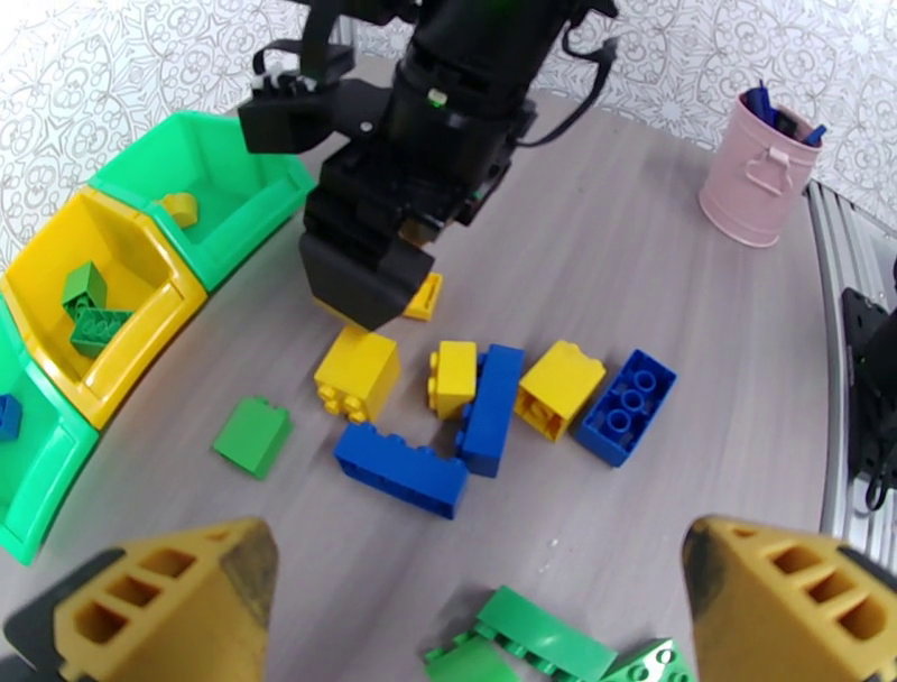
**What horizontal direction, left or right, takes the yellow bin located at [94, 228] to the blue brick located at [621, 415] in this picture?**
right

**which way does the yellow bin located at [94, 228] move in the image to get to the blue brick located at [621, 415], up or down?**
down

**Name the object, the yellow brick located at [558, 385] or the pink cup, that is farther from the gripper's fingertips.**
the pink cup

